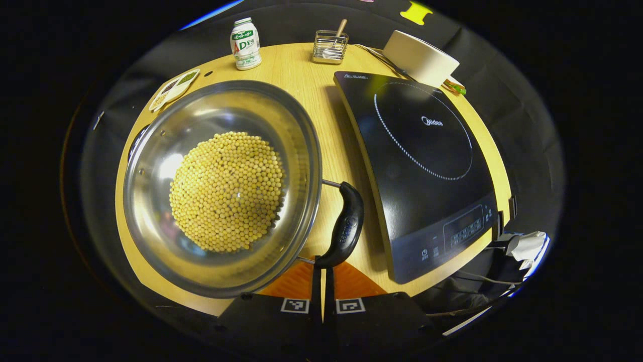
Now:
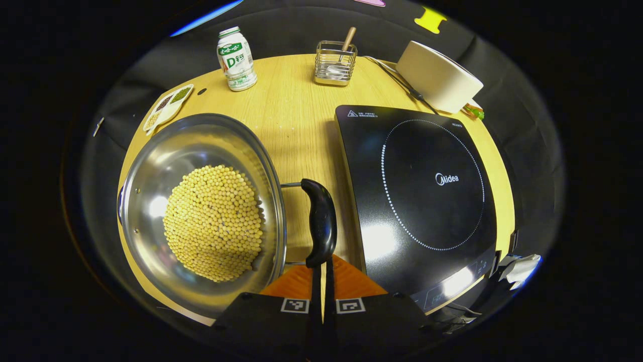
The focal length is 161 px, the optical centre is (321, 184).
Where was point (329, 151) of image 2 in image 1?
[331, 108]
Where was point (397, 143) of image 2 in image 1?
[386, 95]
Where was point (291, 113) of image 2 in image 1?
[295, 83]
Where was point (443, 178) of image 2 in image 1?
[428, 120]
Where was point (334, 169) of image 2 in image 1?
[337, 123]
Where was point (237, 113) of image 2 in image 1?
hidden
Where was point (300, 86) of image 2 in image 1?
[300, 65]
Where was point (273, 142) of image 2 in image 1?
hidden
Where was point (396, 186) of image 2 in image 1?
[390, 122]
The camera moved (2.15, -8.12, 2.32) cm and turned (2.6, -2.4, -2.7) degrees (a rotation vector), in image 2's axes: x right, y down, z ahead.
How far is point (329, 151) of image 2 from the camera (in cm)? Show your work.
In image 1: (331, 108)
Lens distortion: too large to triangulate
Depth ~ 22.5 cm
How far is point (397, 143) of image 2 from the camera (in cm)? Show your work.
In image 1: (386, 95)
Lens distortion: too large to triangulate
Depth ~ 17.4 cm
